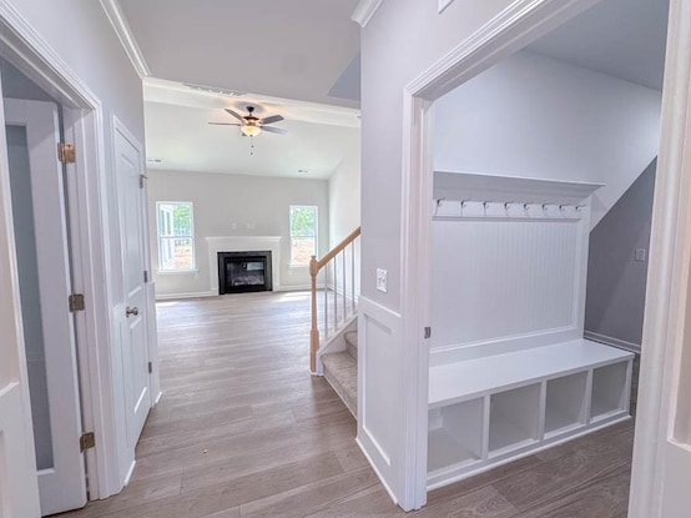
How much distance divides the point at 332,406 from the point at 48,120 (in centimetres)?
242

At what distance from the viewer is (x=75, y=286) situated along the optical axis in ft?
5.08

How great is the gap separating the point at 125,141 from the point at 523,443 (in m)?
3.09

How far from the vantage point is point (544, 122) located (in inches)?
86.6

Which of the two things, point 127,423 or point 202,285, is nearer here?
point 127,423

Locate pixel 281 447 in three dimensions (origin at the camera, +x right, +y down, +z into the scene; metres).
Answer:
(-0.41, 1.20, 2.08)

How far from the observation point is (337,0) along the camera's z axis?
1.67 m

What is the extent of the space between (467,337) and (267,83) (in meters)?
2.47

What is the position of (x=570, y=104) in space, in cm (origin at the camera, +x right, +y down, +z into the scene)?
(158, -108, 225)

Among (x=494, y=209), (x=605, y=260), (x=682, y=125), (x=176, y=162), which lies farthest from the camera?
(x=176, y=162)

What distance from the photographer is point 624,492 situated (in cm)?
170

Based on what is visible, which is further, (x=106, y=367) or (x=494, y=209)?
(x=494, y=209)

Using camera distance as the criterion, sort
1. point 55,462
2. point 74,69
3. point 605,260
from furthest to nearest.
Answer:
point 605,260 → point 55,462 → point 74,69

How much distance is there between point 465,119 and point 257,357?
3006 mm

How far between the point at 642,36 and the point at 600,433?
99.2 inches

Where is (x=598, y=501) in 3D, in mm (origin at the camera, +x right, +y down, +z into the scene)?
(1301, 1243, 1663)

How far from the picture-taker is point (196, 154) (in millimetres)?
6072

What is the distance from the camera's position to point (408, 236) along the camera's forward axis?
1457 millimetres

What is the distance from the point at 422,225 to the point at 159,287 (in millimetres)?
6514

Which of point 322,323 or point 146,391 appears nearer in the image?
point 146,391

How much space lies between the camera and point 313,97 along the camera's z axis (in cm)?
289

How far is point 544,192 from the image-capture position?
2.33 metres

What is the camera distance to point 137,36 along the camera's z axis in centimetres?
198
